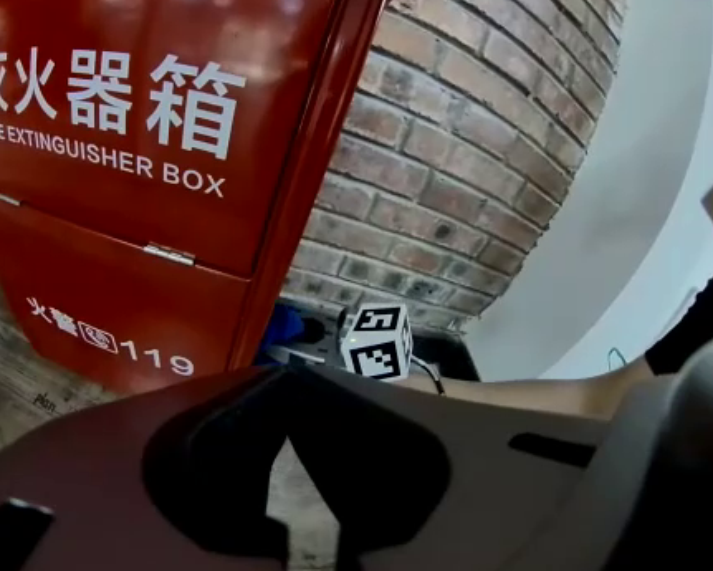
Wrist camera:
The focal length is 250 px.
How far do you reckon point x=512, y=164 is from the fire extinguisher box @ x=139, y=138? [inches]
19.5 inches
Which is further off, the fire extinguisher box @ x=139, y=138 or point x=169, y=341?
Point x=169, y=341 is farther.
Estimate how far from the lens point x=110, y=287 is. [inches]
It's 5.6 inches away.
Identify the one closer to the camera: point x=197, y=63 or point x=272, y=262.
Should be point x=197, y=63.
